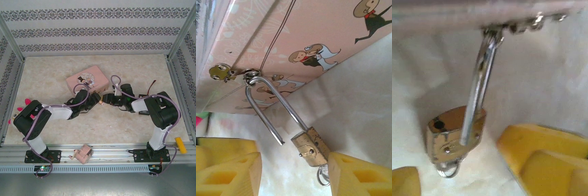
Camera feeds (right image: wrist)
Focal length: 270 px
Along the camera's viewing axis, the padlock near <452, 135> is 128 mm out.
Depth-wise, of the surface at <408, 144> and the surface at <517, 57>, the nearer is the surface at <408, 144>.
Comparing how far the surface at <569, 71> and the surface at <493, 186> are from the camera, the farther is the surface at <569, 71>.
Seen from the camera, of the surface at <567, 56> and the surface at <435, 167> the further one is the surface at <567, 56>.
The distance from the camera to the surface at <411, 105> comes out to 133 mm.
